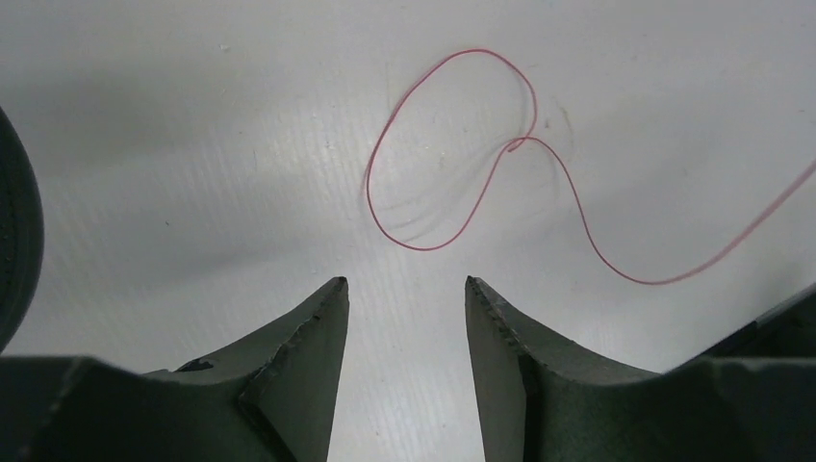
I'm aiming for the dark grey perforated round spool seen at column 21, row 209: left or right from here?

Left

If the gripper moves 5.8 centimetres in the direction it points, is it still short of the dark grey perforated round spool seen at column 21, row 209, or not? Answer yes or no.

No

